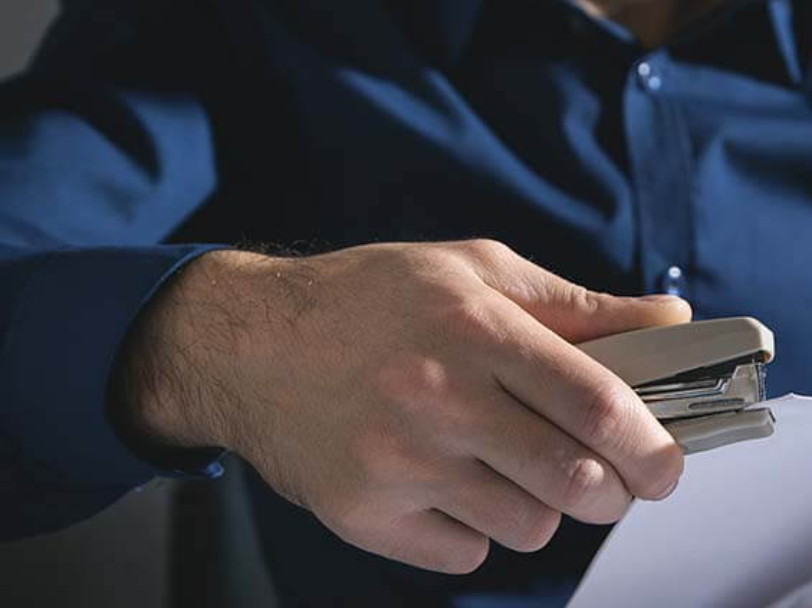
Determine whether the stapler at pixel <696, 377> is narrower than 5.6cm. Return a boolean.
True
